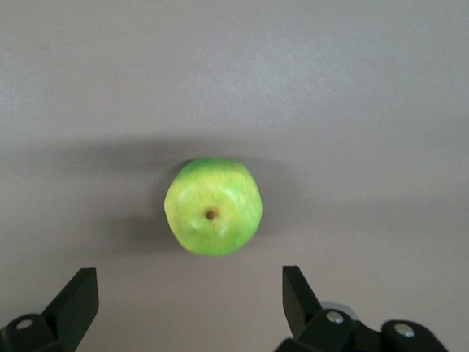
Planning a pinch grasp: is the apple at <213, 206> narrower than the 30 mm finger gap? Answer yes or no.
No.
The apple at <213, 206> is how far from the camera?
230 mm.
